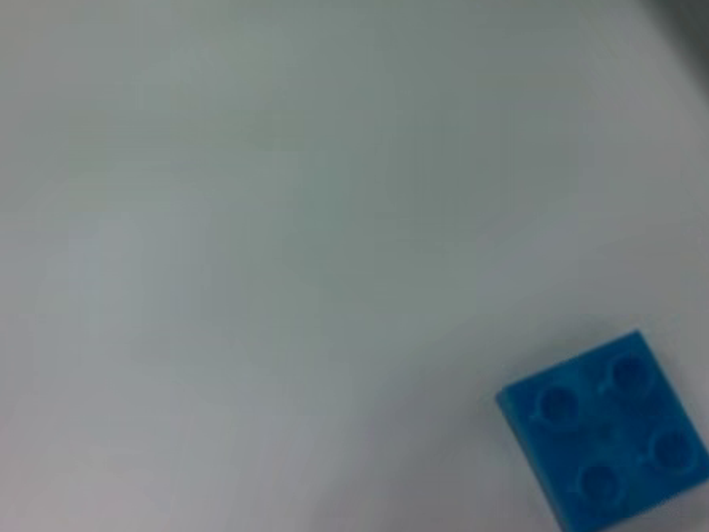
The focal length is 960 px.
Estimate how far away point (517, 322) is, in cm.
21.2
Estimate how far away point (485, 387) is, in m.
0.207
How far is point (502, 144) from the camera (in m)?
0.226
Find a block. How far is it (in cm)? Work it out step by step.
Location: (606, 434)
Edges: (533, 470), (678, 398)
Span in the image = √((678 - 533)² + (470 - 398)²) = 162 px
Physical span ≈ 3.3 cm
Distance = focal length · physical span / span in the image = 960 · 3.3 / 162 = 19.6 cm
